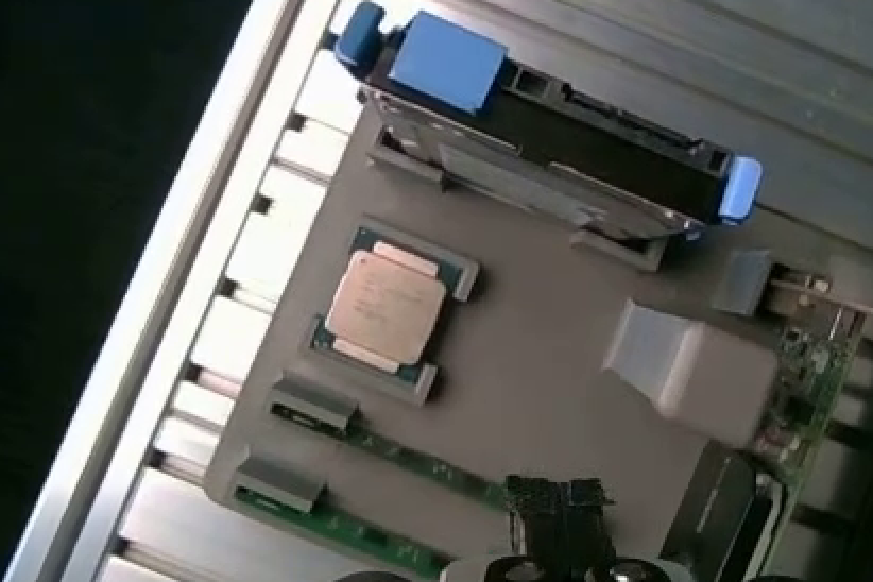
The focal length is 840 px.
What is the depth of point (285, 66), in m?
0.380
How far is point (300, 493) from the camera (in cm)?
33.9
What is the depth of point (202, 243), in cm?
37.2
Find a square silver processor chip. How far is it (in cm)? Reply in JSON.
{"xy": [387, 304], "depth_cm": 35.1}
